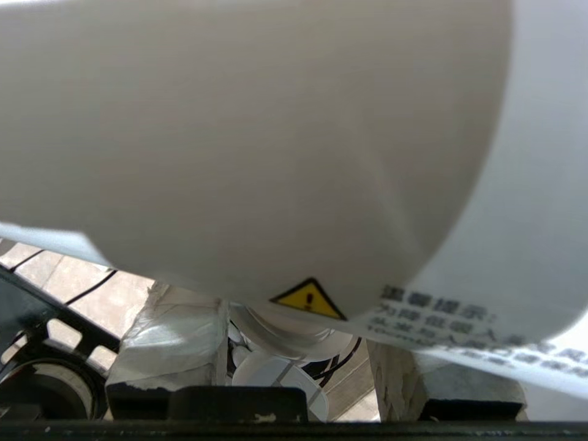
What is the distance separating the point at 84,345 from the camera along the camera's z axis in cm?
35.5

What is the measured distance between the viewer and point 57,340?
34.1 centimetres

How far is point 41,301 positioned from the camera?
0.338m

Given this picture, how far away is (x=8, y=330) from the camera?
1.080ft

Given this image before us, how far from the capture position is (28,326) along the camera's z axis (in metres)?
0.336

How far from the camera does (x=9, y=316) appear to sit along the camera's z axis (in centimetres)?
33.0

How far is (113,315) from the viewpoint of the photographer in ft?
3.970
